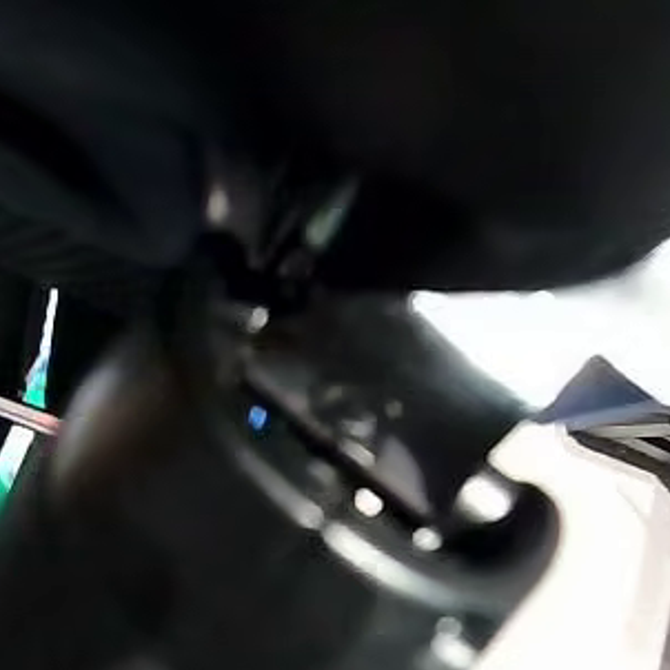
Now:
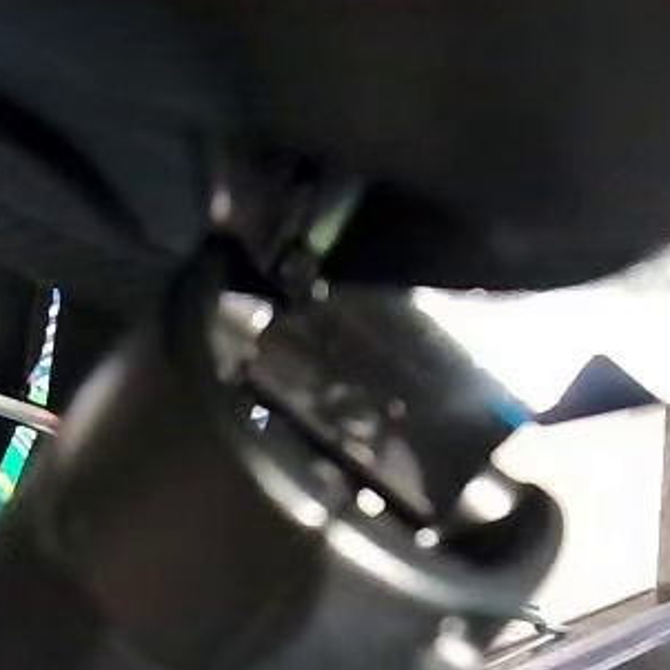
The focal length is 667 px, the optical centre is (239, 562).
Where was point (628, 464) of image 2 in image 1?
out of view
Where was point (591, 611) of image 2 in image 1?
out of view
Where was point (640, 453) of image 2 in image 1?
out of view
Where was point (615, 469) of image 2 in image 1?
out of view
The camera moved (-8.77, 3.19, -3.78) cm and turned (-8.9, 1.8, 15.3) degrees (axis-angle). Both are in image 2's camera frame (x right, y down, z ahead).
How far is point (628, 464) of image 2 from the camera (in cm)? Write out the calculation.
Match in image 1: out of view, so can't triangulate
Depth by eye ≈ 115.8 cm
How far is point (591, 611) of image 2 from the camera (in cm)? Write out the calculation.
Match in image 1: out of view, so can't triangulate
Depth by eye ≈ 114.1 cm
